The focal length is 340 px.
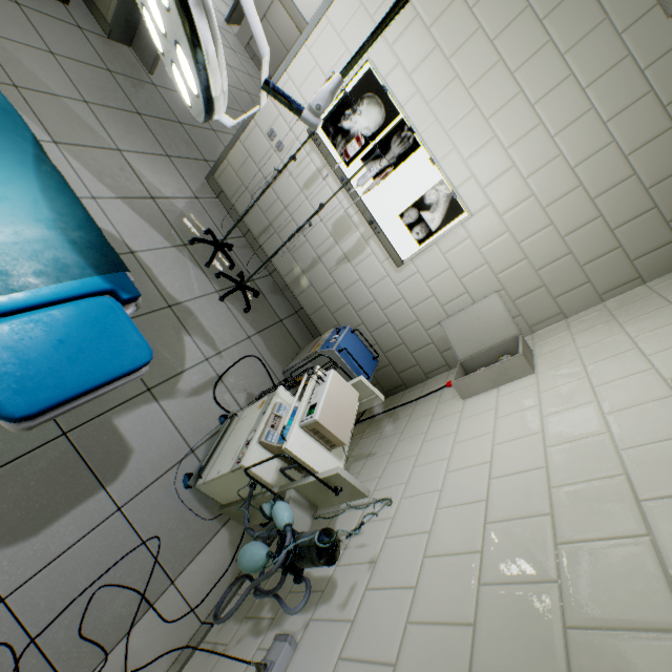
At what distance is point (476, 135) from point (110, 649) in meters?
3.68

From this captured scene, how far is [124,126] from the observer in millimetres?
3146

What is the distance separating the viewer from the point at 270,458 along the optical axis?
149 centimetres

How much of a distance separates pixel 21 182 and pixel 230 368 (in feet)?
5.45

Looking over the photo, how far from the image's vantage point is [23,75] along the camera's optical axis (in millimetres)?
2633

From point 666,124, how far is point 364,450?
2866mm

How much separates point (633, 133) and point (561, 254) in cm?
78

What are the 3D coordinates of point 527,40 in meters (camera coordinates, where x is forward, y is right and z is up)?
(2.15, 1.23, 1.89)

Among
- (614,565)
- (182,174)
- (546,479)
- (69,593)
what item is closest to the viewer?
(614,565)

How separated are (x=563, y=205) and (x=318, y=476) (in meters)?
2.43

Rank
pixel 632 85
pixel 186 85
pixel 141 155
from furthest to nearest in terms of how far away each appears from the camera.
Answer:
pixel 141 155
pixel 632 85
pixel 186 85

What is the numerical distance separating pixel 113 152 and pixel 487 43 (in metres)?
3.04

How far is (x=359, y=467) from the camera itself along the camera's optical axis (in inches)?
96.4

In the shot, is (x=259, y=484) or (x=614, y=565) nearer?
(x=614, y=565)

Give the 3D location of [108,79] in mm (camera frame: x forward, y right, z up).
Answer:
(3285, -2223, 2510)

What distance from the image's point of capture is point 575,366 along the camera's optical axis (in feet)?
6.25

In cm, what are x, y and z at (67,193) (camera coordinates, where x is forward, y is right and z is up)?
(148, -118, 63)

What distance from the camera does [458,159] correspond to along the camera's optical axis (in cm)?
254

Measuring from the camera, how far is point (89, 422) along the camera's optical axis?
6.25ft

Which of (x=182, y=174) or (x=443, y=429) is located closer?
(x=443, y=429)

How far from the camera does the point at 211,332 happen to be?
278cm

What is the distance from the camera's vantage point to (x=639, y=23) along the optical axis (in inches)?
75.7

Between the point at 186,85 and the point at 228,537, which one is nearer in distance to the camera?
the point at 186,85
